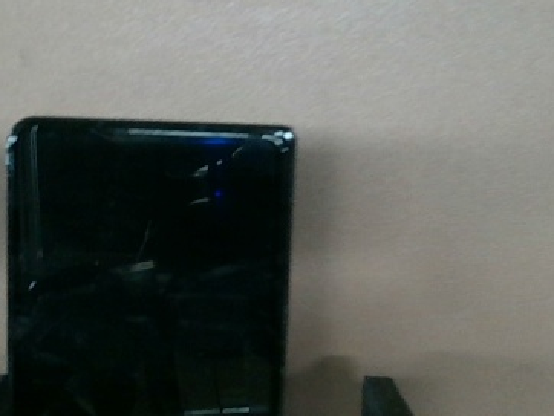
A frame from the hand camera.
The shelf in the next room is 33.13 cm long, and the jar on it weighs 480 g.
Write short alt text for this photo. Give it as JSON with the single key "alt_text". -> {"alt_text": "A glossy black slab with rounded corners against a plain beige surface"}
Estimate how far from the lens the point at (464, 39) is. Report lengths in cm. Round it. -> 15cm
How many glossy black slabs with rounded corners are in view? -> Just one
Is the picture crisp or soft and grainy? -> The picture is soft and grainy, with little fine detail.
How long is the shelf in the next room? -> The shelf in the next room is 33.13 cm long.
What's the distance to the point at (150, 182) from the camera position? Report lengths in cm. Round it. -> 14cm
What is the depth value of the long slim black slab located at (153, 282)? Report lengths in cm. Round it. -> 14cm
